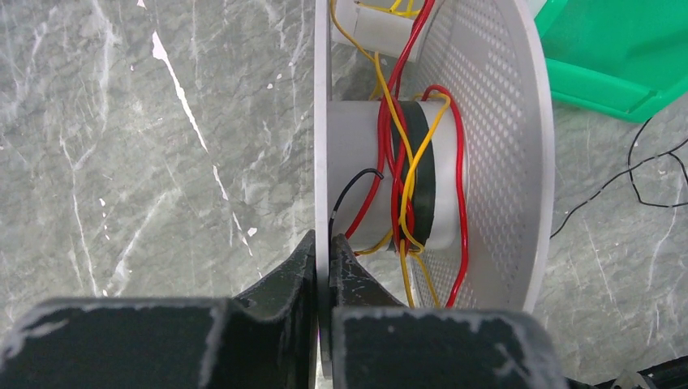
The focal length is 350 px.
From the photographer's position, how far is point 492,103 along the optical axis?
12.9 centimetres

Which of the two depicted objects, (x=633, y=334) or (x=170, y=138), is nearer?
(x=170, y=138)

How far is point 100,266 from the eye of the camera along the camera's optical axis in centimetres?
30.5

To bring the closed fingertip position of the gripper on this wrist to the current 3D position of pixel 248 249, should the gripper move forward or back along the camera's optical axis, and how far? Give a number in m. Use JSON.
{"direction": "forward", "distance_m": 0.155}

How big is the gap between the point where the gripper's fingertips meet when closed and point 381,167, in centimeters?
3.8

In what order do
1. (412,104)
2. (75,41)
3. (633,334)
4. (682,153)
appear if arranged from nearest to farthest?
(412,104)
(75,41)
(682,153)
(633,334)

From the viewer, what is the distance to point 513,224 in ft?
0.37

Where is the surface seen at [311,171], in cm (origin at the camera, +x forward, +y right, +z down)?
(29.4, -2.7, -2.1)

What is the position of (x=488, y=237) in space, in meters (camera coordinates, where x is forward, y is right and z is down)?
(0.131, 0.054, 0.015)

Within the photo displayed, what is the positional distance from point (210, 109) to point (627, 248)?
15.02 inches

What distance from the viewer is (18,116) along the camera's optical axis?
11.14 inches

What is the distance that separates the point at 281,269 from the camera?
0.10 m

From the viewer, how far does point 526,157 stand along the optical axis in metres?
0.11

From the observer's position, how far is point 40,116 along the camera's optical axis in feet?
0.93

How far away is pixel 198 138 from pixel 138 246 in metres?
0.11

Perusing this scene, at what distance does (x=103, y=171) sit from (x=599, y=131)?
418 millimetres

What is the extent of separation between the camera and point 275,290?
0.276 ft

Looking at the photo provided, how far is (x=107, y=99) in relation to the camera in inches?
11.09

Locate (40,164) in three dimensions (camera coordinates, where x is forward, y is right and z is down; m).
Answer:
(0.290, -0.253, -0.027)

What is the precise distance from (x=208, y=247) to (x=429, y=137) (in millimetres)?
227

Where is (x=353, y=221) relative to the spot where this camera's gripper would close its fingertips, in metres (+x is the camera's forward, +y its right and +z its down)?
(0.004, 0.011, -0.007)

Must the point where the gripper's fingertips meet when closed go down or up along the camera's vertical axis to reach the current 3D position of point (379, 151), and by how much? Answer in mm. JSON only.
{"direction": "up", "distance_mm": 37}

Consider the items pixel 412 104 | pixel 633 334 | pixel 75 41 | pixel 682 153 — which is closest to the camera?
pixel 412 104

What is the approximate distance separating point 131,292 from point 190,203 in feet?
0.33

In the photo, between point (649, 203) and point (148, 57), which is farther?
point (649, 203)

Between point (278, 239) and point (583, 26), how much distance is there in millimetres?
303

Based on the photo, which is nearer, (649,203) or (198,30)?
(198,30)
